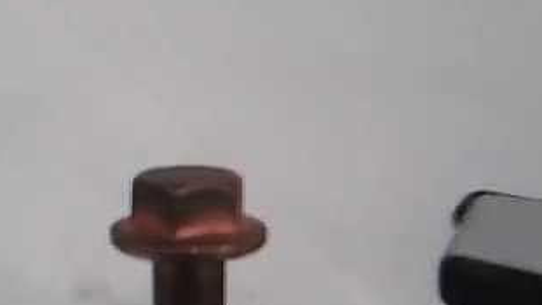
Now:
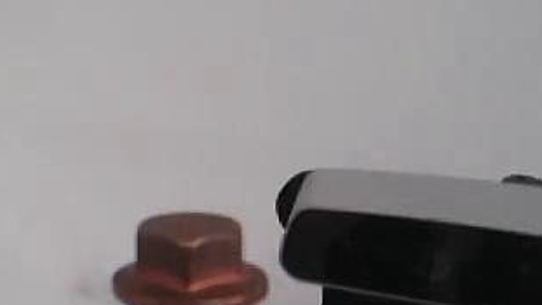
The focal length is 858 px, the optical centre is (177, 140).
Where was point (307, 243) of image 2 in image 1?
moved
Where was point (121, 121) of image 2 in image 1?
[325, 63]
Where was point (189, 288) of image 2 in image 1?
moved
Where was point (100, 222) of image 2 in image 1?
[302, 171]
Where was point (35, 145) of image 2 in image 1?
[232, 91]
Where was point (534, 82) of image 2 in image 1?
out of view
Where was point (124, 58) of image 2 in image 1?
out of view
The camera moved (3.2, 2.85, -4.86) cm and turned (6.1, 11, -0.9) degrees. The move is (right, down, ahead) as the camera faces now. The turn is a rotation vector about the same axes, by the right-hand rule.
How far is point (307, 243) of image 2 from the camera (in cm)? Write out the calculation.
Match in image 1: it moved, so can't triangulate
Depth ≈ 21.4 cm
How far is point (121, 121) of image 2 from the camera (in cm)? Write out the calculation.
Match in image 1: (325, 63)
Lens distortion: small
Without the rotation = (325, 63) rotated by (-6.1, -11, 0.9) degrees = (159, 156)
Shift in x = 159 - 121 = 38 px
Pixels from centre = 159 - 177 = -18 px
Depth = (focal length · move right - pixels from centre · move ahead) / shift = (858 · 3.2 - (-18) · (-4.86)) / 38 = (2745.6 - 87.48) / 38 = 2658.12 / 38 = 70.0 cm
